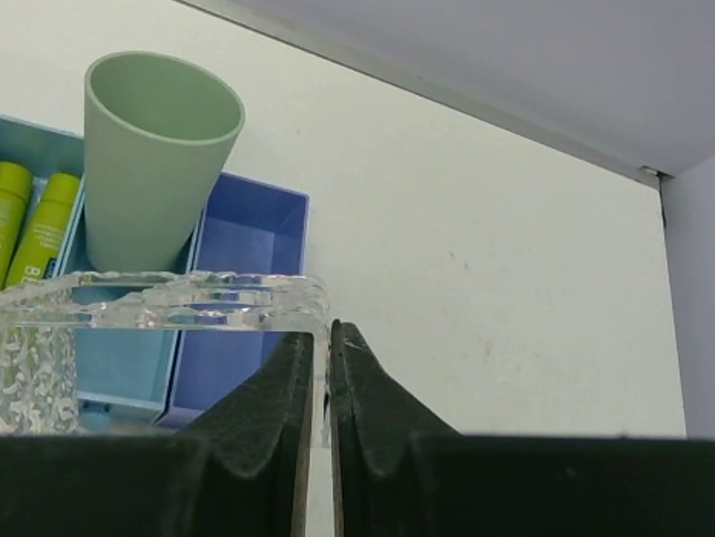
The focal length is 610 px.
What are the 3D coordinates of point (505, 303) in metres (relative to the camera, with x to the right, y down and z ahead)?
(0.137, 0.032, 0.568)

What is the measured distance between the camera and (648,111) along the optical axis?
65.9 centimetres

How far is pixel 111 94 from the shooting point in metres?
0.337

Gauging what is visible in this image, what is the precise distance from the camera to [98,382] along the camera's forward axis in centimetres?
39.7

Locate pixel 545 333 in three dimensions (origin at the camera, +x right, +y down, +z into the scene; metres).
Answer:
(0.176, 0.061, 0.575)

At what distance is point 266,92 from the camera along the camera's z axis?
539 millimetres

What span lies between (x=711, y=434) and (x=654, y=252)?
0.644 ft

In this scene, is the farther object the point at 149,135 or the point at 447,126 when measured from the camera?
the point at 447,126

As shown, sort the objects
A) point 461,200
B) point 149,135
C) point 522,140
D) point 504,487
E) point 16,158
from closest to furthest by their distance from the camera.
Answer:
point 504,487, point 149,135, point 16,158, point 461,200, point 522,140

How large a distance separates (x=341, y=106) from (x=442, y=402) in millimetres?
285

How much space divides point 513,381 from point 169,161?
1.198ft

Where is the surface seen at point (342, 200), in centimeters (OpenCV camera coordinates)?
(-1.3, -6.0, 53.3)

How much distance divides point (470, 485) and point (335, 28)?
617 mm

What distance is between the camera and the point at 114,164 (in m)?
0.314

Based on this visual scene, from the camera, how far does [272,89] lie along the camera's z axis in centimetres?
54.3

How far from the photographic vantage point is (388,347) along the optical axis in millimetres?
502

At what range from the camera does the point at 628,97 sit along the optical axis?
64.5 cm

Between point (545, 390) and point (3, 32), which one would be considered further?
point (545, 390)

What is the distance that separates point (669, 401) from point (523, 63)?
36.8cm

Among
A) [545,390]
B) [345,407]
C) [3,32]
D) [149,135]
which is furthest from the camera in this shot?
[545,390]

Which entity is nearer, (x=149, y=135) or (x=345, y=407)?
(x=345, y=407)

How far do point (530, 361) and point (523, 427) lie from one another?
61 millimetres

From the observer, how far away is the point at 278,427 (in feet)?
0.267
